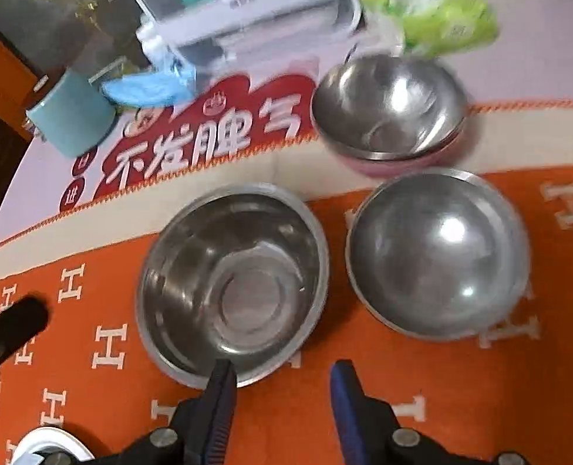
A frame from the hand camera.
**Question:** If you measured straight from the surface at (161, 288) to the surface at (67, 228) with a ruler, what would you get (cm)?
**Answer:** 25.9

**Question:** Would the surface at (161, 288) be farther from the viewpoint than the surface at (67, 228)?
**Answer:** No.

**Question:** How far away does the surface at (169, 7) sit from the point where this was shot (cm)?
**Answer:** 37.9

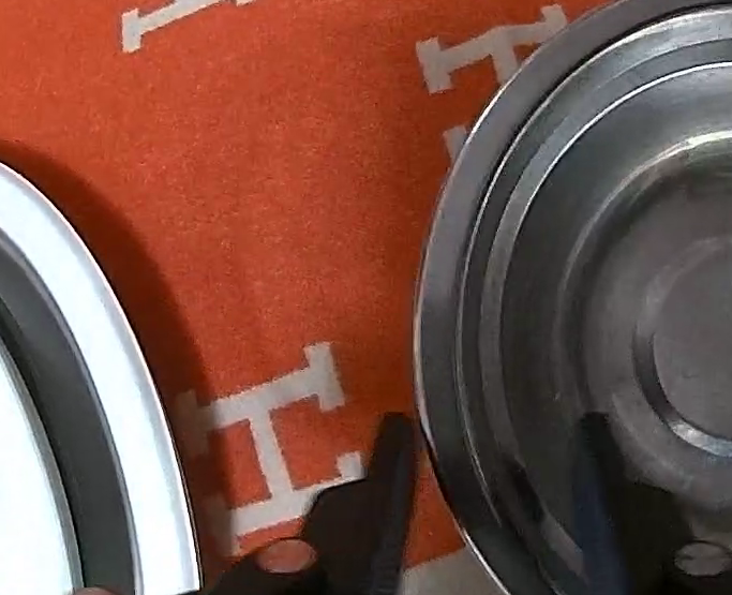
**Question:** If you measured straight from the surface at (270, 150) to the surface at (647, 19) with a ruler, what would you get (cm)?
**Answer:** 10.3

**Question:** Would the surface at (629, 25) be farther from the viewpoint than the surface at (402, 295)?
**Answer:** No.

**Question:** How far away does the surface at (647, 19) sit from the point where this was shot (cm)?
**Answer:** 11.1

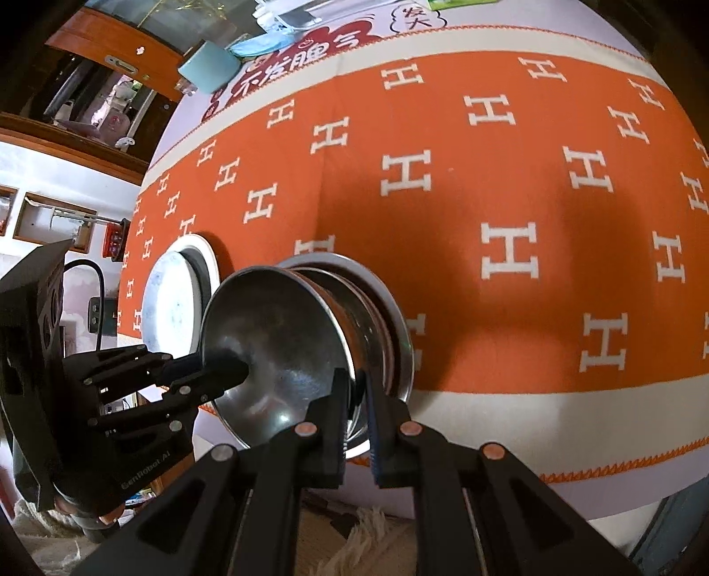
**Question:** If you measured straight from the surface at (277, 114) to the surface at (397, 468) with a ruler, what would you get (cm)?
**Answer:** 41.6

**Question:** Would the surface at (192, 278) be farther from the viewpoint than the surface at (397, 468)?
**Answer:** Yes.

**Question:** How far away does the surface at (482, 421) sit from the point where this was shot (cm)?
**Answer:** 17.5

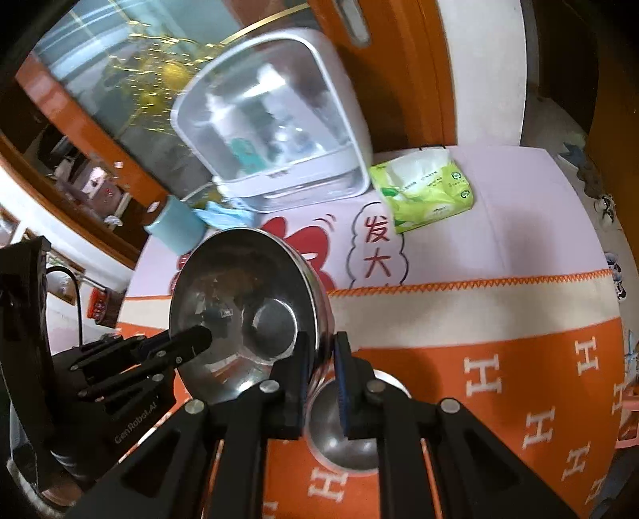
**Question:** If you measured straight from the surface at (421, 225) to the surface at (305, 362) with a ruler, what would you get (cm)?
**Answer:** 30.0

**Question:** Would the surface at (305, 362) be farther from the viewpoint than the surface at (215, 298)?
**Answer:** No.

**Question:** How far away does the surface at (511, 258) sit from the point where this was shot (cm)?
**Answer:** 26.0

